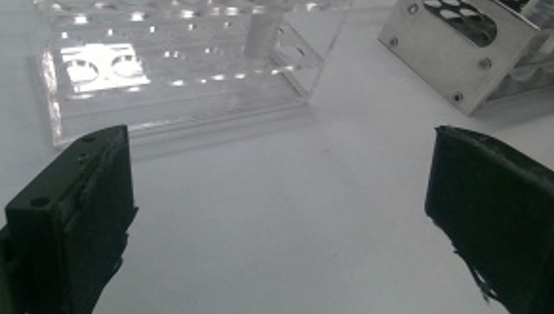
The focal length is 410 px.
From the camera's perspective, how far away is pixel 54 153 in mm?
184

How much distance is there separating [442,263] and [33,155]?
0.20 m

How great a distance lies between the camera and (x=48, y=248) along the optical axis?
0.06 meters

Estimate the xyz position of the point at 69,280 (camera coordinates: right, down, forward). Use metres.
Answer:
(-0.034, 0.020, 0.064)

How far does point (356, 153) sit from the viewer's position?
9.72 inches

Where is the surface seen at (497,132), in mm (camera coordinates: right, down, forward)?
(154, -18, 306)

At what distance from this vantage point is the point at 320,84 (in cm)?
28.6

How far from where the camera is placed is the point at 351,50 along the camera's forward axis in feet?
1.09

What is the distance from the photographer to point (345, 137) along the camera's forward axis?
0.25 metres

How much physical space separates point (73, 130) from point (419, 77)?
255 mm

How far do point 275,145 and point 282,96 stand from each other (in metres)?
0.05

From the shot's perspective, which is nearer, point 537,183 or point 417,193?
point 537,183

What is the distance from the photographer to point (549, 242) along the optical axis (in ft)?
0.24

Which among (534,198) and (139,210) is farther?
(139,210)

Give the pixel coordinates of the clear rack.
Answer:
(168, 39)

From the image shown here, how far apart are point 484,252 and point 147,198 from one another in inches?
5.44

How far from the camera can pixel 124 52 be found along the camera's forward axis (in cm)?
18.1

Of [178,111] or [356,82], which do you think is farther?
[356,82]
